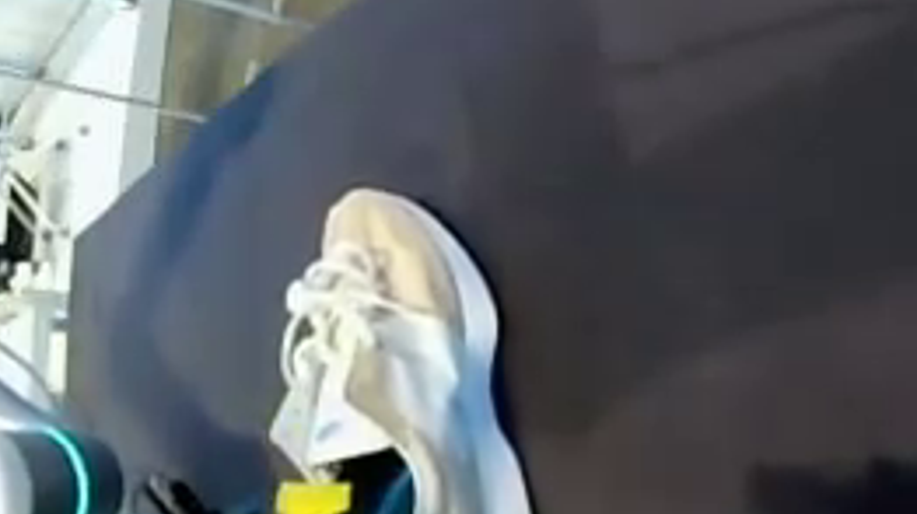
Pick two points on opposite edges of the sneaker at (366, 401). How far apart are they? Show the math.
Physical size ≈ 13.2 cm
Opposite edges: (278, 418), (492, 379)
Apparent size = sqrt((492 - 278)^2 + (418 - 379)^2) = 218 px
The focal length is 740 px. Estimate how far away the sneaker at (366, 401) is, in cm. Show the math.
Distance = focal length * physical size / apparent size = 740 * 13.2 / 218 = 44.8 cm
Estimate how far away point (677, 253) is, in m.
0.38
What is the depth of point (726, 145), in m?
0.36
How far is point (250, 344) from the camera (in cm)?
71.2
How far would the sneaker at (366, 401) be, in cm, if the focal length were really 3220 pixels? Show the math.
Distance = focal length * physical size / apparent size = 3220 * 13.2 / 218 = 195.0 cm
